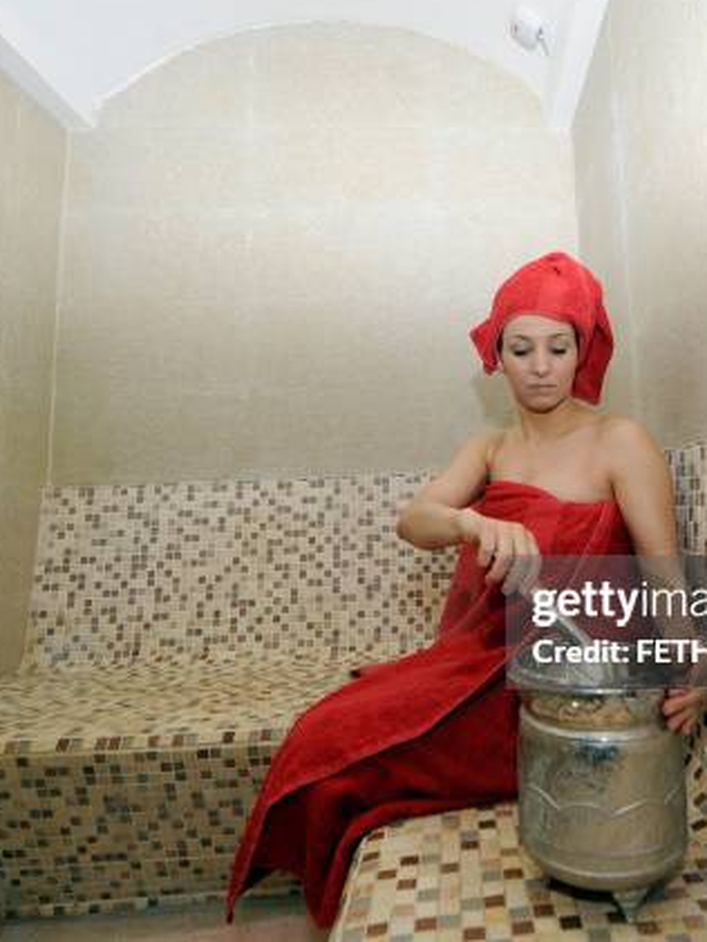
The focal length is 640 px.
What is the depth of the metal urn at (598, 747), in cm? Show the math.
Endpoints: (613, 643), (626, 913)
Real size ≈ 29.1 cm
Apparent size = √((626 - 613)² + (913 - 643)²) = 270 px
Depth = focal length × real size / apparent size = 640 × 29.1 / 270 = 69.0 cm
